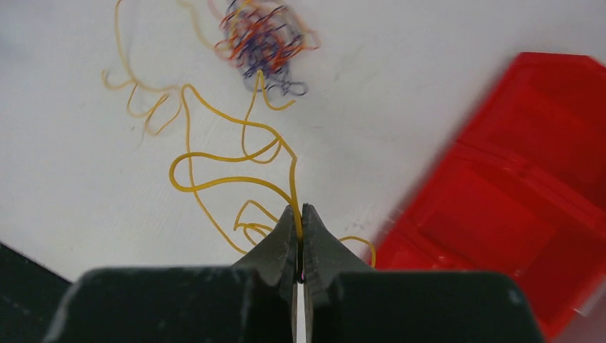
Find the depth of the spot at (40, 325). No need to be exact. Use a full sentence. The spot at (40, 325) lies at roughly 446mm from the camera.
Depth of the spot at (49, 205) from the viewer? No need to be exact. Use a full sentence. In this image, the depth of the spot at (49, 205) is roughly 439mm.
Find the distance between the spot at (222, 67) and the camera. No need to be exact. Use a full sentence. The depth of the spot at (222, 67) is 410mm.
